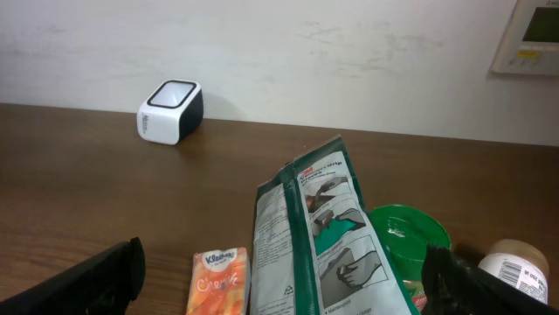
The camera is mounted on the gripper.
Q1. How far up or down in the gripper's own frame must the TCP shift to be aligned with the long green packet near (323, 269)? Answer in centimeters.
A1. down 10.4 cm

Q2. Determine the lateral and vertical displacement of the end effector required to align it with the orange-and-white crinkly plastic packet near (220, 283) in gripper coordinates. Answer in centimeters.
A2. left 5.1 cm and down 13.8 cm

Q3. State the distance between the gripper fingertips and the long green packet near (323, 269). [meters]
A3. roughly 0.146 m

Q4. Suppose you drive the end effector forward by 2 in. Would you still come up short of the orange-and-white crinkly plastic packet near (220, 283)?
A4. yep

